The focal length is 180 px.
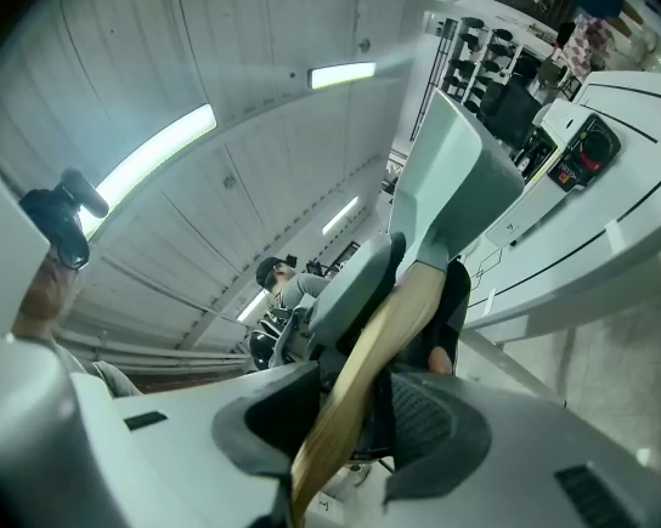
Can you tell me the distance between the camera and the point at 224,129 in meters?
1.308

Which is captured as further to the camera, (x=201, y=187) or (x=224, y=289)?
(x=224, y=289)

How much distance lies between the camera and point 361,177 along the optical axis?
378.5cm

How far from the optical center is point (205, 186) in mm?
1585

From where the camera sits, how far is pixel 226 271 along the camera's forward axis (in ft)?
8.181

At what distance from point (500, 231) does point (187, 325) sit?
10.942 ft

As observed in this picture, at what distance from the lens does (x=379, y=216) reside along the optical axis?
4.165m

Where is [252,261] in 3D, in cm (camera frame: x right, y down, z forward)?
(-125.1, -4.7, 286.1)

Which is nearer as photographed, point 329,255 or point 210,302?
point 210,302

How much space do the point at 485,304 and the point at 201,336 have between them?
3304 mm

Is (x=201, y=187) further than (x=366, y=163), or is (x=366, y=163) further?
(x=366, y=163)

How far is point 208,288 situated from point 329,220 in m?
2.411

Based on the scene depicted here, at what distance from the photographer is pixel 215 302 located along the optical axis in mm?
2598

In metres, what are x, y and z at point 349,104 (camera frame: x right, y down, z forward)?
(0.223, -2.407, 2.302)

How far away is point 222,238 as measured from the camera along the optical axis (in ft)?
6.998

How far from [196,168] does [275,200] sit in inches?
47.57

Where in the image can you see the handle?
[351,392]

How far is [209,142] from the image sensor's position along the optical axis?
127.3 cm
